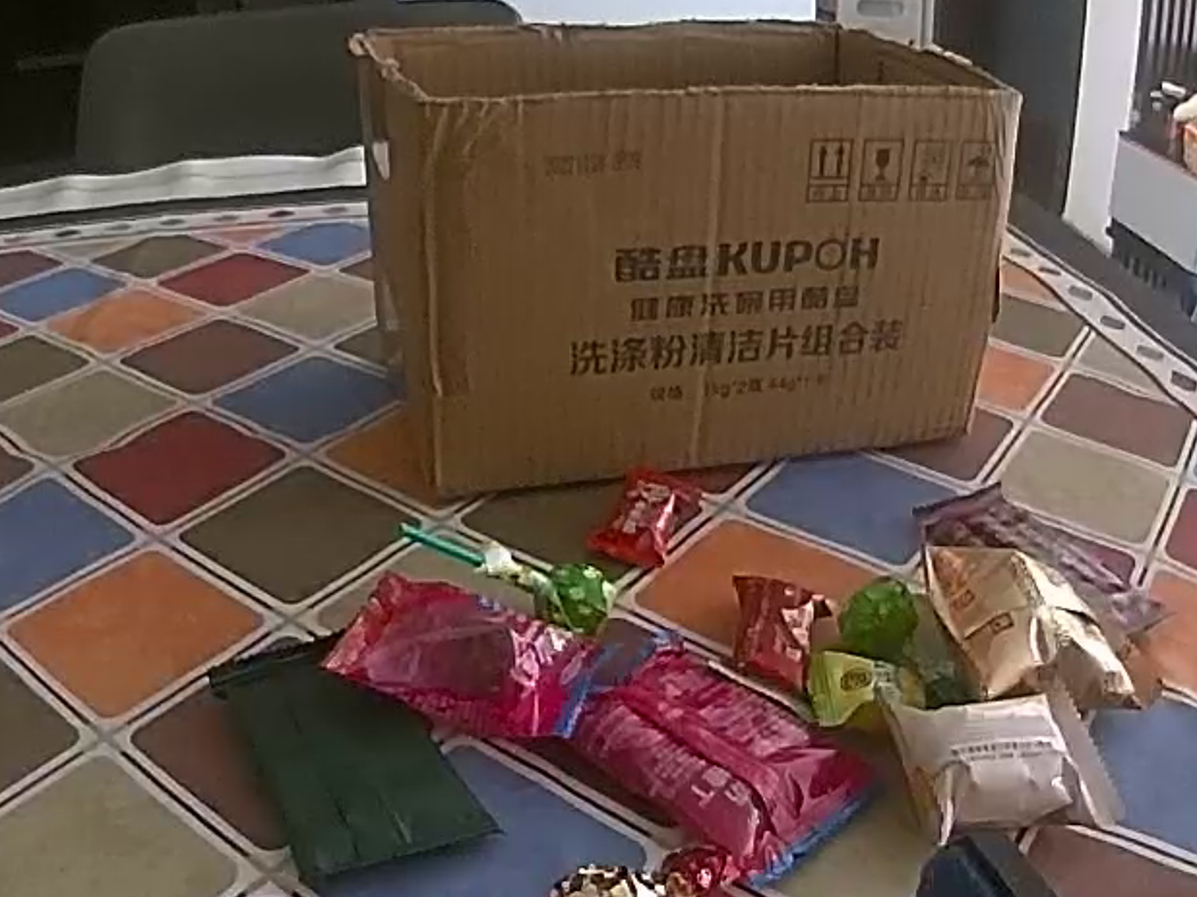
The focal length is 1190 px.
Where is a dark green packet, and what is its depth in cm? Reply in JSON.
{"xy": [361, 783], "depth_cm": 30.9}
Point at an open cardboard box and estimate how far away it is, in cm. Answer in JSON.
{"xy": [682, 270], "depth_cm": 40.0}
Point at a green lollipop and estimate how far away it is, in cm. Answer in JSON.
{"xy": [570, 595], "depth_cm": 35.7}
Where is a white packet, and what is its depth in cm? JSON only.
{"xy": [992, 758], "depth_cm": 27.6}
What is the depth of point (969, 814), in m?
0.277
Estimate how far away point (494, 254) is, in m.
0.388
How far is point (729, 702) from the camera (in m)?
0.318
